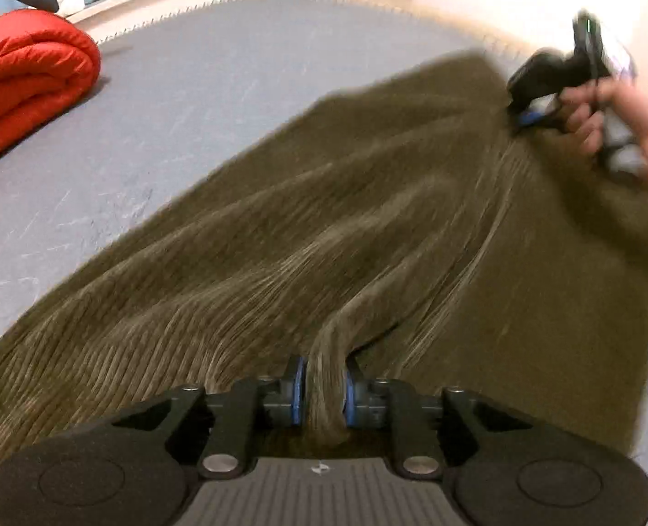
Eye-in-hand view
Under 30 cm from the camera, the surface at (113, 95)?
no
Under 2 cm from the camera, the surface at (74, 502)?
no
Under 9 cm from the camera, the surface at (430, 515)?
yes
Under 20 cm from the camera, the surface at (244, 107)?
no
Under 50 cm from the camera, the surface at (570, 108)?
yes
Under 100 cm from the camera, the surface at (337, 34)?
yes
